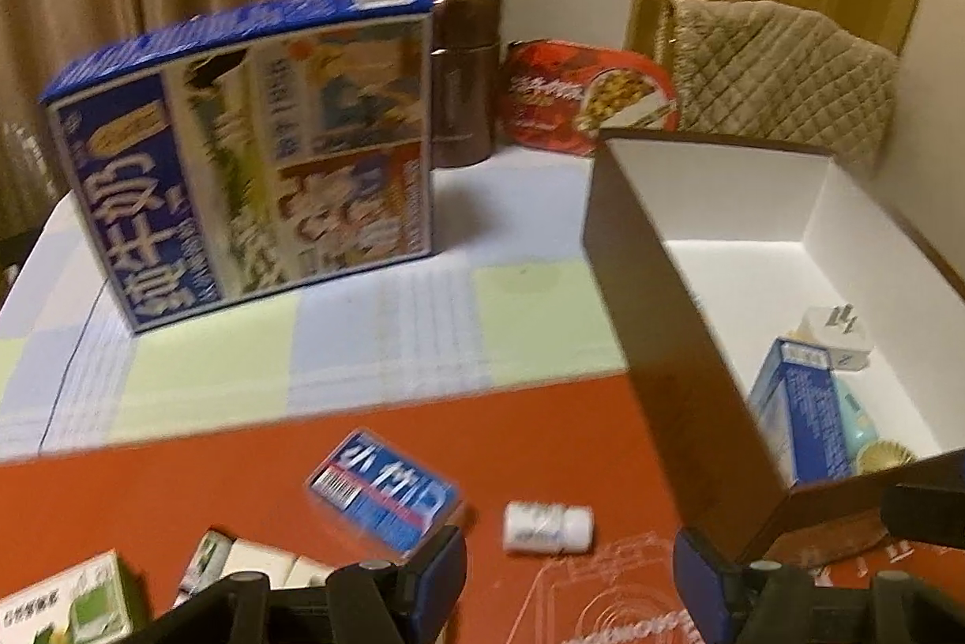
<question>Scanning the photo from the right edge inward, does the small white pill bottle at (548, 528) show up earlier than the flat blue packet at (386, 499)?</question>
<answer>yes</answer>
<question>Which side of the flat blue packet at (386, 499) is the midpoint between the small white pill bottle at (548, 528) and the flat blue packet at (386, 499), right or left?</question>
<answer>right</answer>
